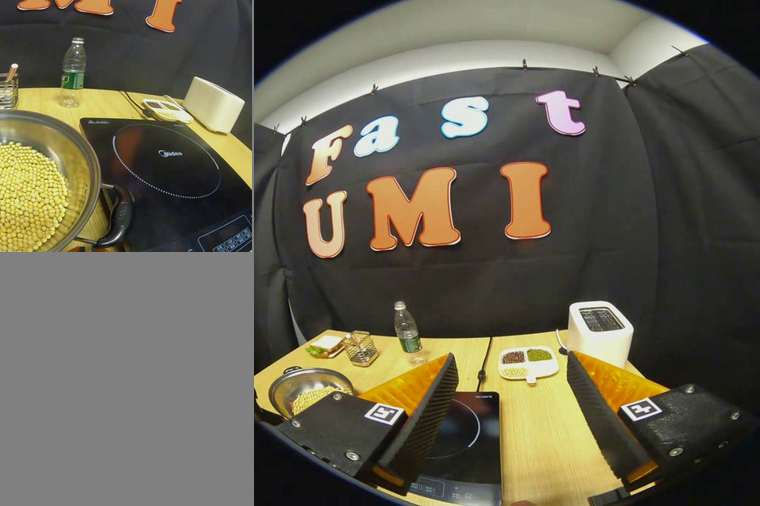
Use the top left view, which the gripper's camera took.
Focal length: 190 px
Could you estimate how much farther the white toaster at 213,104 is from the camera than the black induction cooktop at 174,179?
A. 0.33m
B. 0.22m
A
For my depth test, please say which of the point at 114,236 and the point at 142,59 is the farther object.
A. the point at 142,59
B. the point at 114,236
A
The white toaster at 213,104 is how far from the point at 114,236?
A. 0.58m
B. 0.29m
A
Camera-to-point at 57,146 range?
A. 0.49m
B. 0.18m
C. 0.35m
D. 0.25m
D
Tell which is farther away: the point at 219,187 or the point at 185,35.
A. the point at 185,35
B. the point at 219,187
A
How far does the point at 142,59 sit from the black induction cooktop at 174,179?
A. 1.00m
B. 0.71m
C. 0.50m
B
